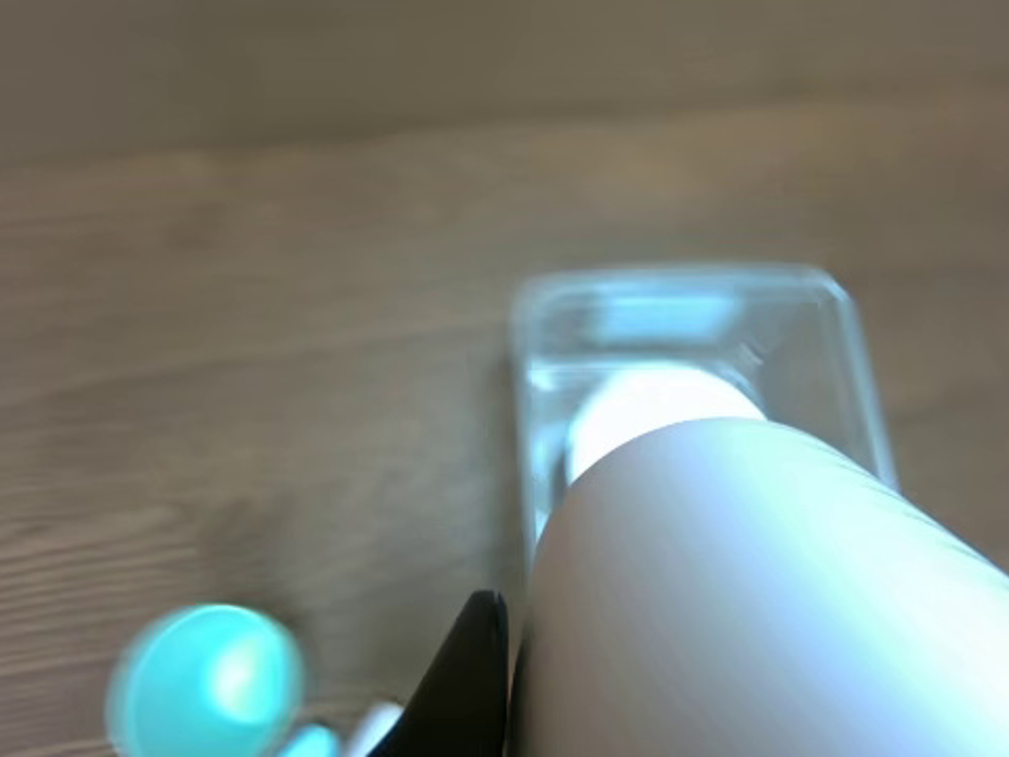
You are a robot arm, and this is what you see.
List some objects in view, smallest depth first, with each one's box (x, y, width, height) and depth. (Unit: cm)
- turquoise cup: [107, 606, 198, 151]; 34.6 cm
- white round object: [565, 364, 200, 120]; 38.5 cm
- clear plastic container: [513, 265, 382, 294]; 42.4 cm

